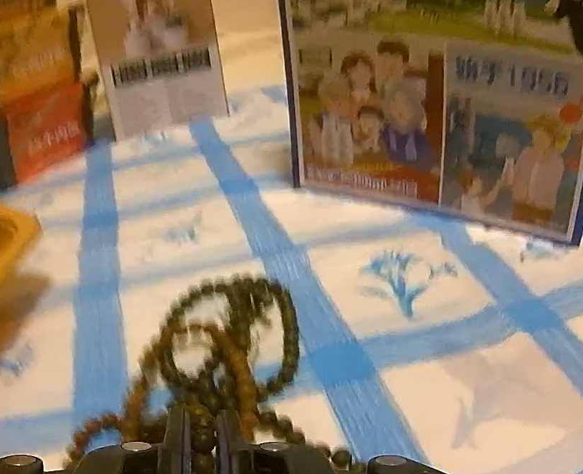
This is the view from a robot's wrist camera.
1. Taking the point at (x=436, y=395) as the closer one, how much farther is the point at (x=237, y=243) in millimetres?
The point at (x=237, y=243) sits 124 mm further back.
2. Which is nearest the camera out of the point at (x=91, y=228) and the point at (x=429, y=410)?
Pretty sure it's the point at (x=429, y=410).
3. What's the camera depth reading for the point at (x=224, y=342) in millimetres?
Around 251 mm.
